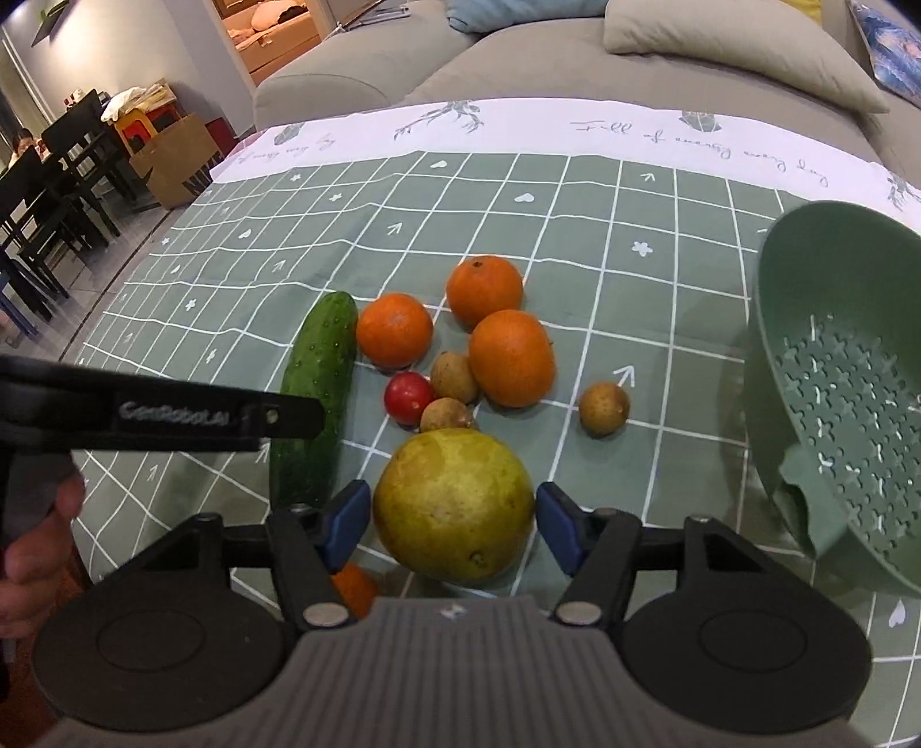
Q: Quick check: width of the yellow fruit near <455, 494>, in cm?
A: 5.9 centimeters
